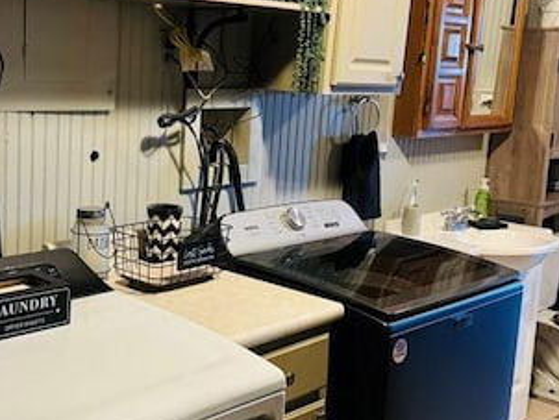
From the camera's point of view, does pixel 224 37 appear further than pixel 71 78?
Yes

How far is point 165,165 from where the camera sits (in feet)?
8.19

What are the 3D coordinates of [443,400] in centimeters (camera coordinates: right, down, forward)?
(43, 51, 228)

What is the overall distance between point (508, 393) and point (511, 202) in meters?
1.68

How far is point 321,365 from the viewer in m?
2.07

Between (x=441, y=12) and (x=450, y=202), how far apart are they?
106 cm

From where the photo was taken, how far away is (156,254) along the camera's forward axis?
220 cm

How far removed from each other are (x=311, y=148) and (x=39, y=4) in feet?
4.22

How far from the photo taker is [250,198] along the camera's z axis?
9.23 feet

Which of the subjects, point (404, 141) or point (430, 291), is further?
point (404, 141)

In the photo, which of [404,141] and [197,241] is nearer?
[197,241]

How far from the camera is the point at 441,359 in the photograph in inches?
88.5

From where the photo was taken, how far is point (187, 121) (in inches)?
99.6

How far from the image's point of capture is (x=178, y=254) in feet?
7.02

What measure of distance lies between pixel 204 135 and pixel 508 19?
1808 mm

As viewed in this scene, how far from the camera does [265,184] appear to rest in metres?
2.87

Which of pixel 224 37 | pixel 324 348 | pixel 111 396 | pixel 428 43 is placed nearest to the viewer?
pixel 111 396

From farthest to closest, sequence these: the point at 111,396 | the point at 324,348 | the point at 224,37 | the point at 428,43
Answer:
the point at 428,43
the point at 224,37
the point at 324,348
the point at 111,396

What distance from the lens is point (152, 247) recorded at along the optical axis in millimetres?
2205

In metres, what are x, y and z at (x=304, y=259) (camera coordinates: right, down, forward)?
(0.07, 0.15, 2.50)

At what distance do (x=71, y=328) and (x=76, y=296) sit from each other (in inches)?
8.1

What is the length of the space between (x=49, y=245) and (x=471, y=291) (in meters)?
1.16

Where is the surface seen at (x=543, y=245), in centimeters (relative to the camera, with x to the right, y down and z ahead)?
(109, 14, 362)
